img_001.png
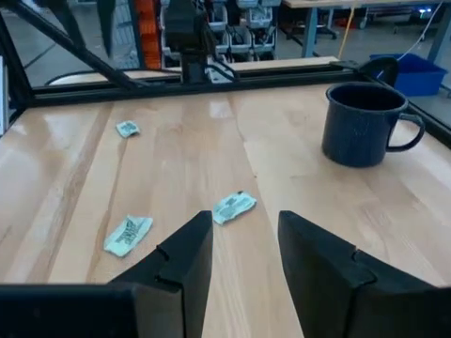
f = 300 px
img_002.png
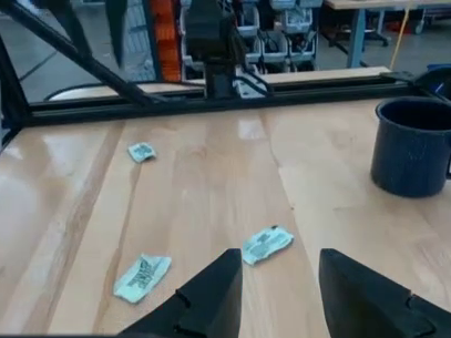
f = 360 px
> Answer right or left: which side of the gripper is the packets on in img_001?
left
